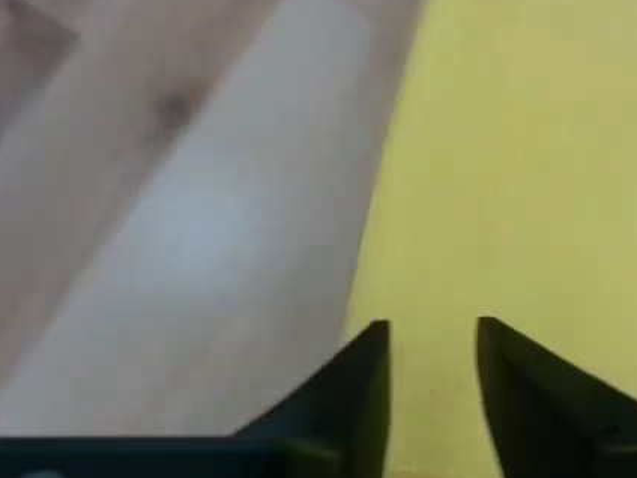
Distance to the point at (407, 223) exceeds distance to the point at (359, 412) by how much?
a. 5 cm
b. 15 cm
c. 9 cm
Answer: c
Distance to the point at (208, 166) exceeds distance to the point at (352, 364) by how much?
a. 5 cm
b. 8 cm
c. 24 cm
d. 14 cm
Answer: b
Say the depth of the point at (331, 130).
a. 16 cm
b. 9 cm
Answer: a
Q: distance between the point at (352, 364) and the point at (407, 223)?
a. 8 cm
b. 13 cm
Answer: a
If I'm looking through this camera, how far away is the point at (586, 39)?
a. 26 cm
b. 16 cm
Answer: b
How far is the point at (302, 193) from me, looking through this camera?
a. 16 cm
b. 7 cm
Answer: a
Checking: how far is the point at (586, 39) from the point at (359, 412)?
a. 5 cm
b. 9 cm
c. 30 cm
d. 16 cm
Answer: d
